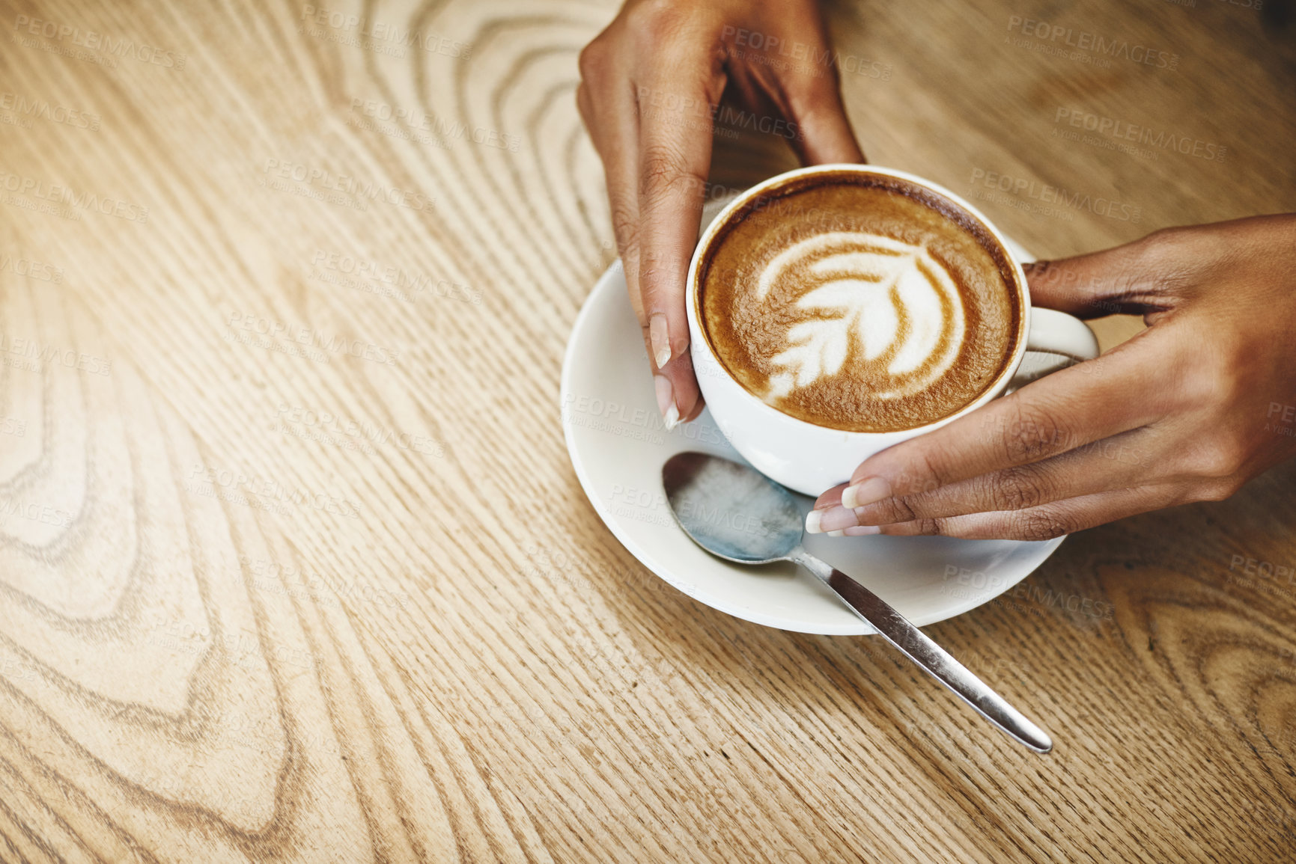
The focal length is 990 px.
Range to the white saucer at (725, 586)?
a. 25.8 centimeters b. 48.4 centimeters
a. 25.8 centimeters
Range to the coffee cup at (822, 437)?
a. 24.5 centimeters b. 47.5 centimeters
a. 24.5 centimeters
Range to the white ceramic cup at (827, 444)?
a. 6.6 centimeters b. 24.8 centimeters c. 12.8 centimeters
b. 24.8 centimeters
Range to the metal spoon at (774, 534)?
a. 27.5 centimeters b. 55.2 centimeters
a. 27.5 centimeters
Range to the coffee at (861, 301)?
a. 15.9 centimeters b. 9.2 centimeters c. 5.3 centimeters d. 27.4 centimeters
d. 27.4 centimeters
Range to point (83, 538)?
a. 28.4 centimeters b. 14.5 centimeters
a. 28.4 centimeters
